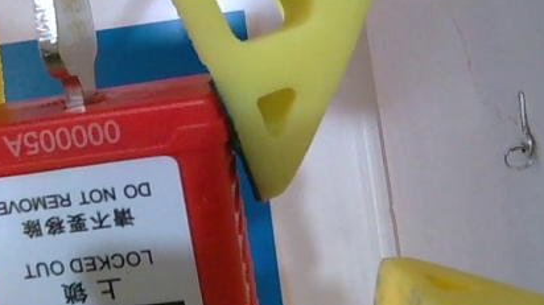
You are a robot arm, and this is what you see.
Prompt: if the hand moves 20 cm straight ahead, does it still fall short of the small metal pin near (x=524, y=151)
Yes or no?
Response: no

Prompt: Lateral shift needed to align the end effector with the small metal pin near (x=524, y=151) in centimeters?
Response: right by 17.0 cm

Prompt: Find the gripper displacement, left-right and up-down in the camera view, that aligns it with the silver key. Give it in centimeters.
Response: left by 1.8 cm; up by 4.9 cm

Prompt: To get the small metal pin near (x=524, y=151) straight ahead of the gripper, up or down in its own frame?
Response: down

